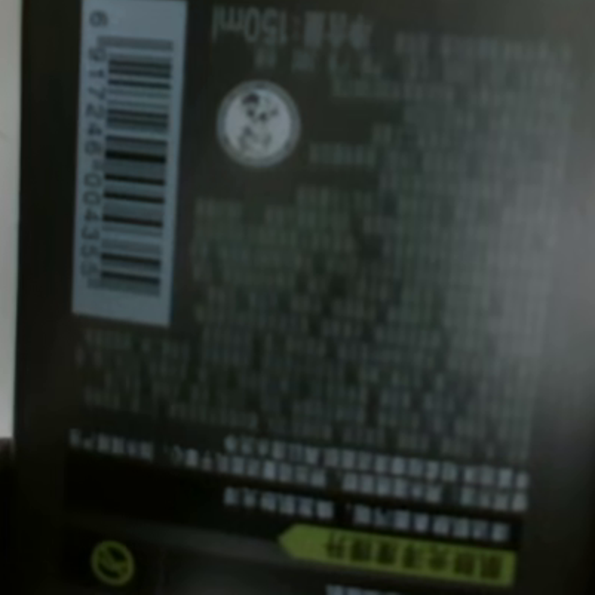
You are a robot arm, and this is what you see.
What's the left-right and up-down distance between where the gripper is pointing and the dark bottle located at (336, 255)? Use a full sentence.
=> Centering the claw on the dark bottle located at (336, 255) means moving it 3 millimeters right and 39 millimeters up.
